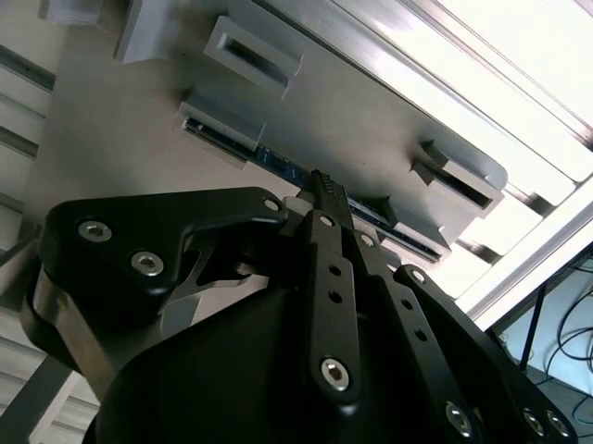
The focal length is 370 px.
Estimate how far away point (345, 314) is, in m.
0.08
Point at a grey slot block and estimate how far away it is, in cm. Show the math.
Location: (233, 46)
Edges: (212, 33), (289, 79)
Span in the image = √((289 - 212)² + (79 - 33)²) = 90 px
Real span ≈ 3.4 cm
Depth = focal length · real span / span in the image = 370 · 3.4 / 90 = 14.0 cm
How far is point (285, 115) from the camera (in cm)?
17.4
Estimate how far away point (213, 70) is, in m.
0.16
